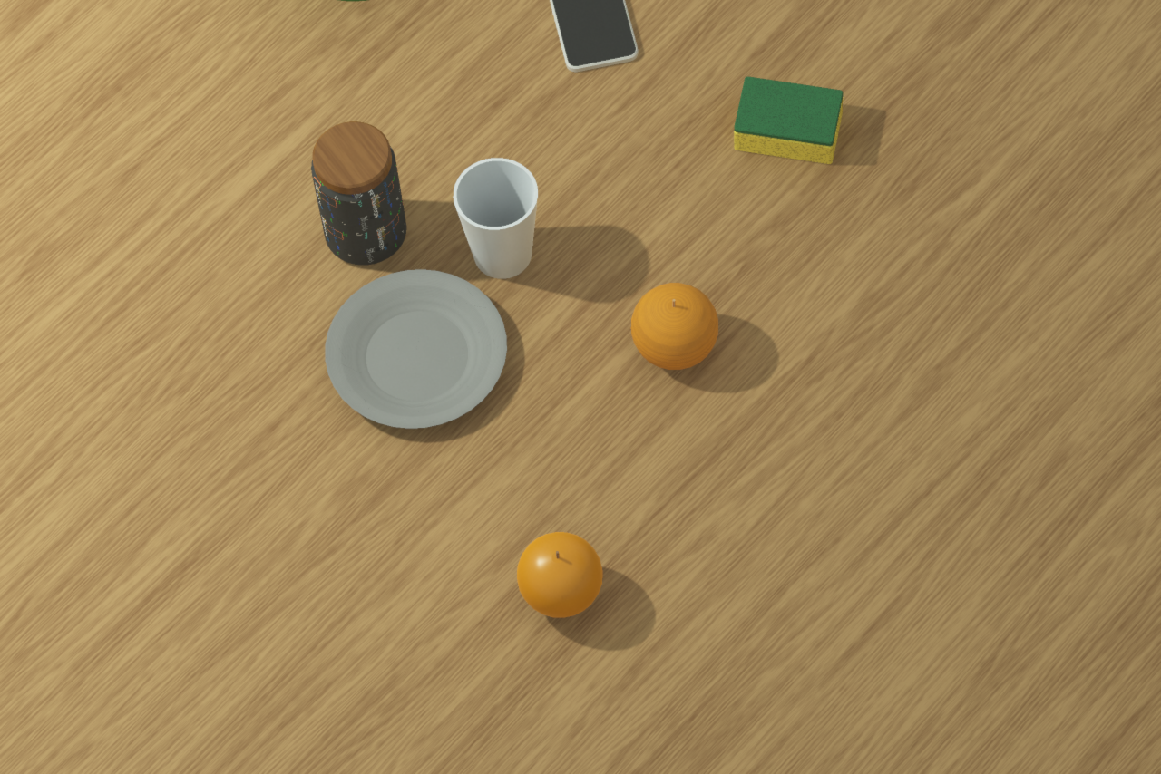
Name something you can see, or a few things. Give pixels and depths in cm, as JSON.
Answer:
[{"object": "cup", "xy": [498, 215], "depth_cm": 319.1}, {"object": "sponge", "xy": [788, 120], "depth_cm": 321.3}]

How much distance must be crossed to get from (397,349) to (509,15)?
1.236ft

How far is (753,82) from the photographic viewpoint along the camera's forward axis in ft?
10.61

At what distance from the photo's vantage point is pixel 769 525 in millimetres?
3056

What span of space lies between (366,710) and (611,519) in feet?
0.90

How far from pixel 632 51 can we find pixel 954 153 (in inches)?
12.54

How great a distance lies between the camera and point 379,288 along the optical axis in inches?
124.81

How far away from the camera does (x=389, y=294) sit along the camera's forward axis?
3170mm

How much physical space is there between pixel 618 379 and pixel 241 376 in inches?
13.34

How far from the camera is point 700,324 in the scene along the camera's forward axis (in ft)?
10.12

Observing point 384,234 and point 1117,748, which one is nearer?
point 1117,748

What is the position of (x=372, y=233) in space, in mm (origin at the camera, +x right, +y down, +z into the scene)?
(-187, -138, 3150)

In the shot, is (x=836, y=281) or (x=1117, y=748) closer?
(x=1117, y=748)

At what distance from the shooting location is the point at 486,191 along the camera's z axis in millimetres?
3159

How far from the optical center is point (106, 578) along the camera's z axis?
3.06m

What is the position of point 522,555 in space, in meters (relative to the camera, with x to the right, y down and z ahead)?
(-0.049, 0.144, 2.997)

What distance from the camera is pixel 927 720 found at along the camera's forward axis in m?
2.96
